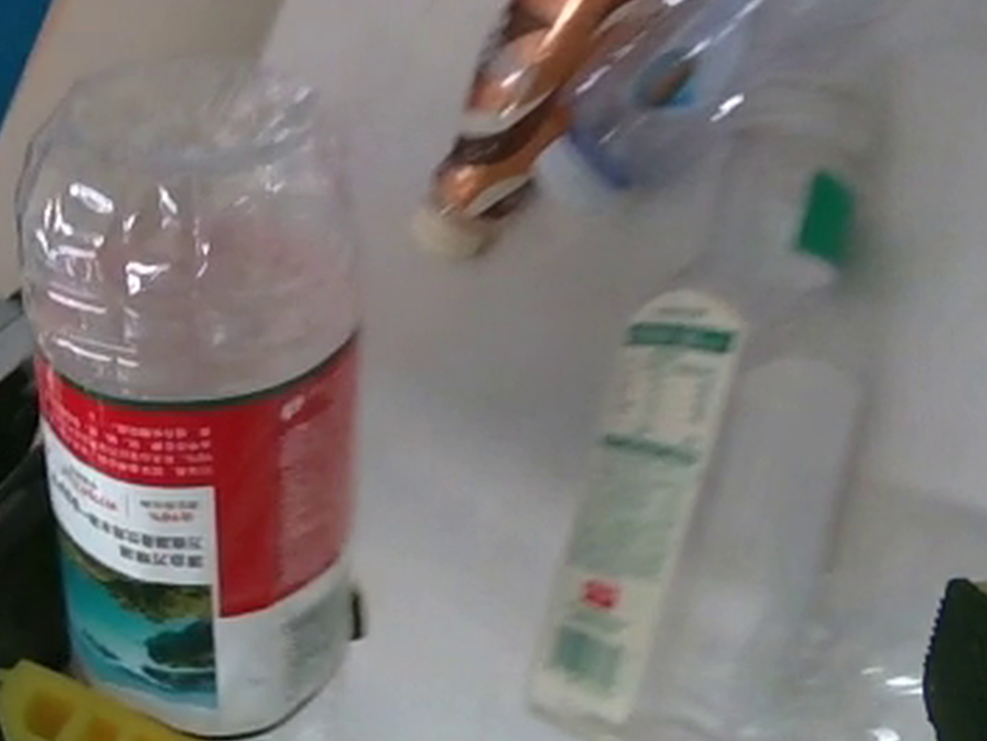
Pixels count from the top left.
What forward advance puts the fingertips level with the red label at <269, 454>?
roughly 8.7 cm
how far sideways is the red label at <269, 454> from the tool tip
left by 2.2 cm
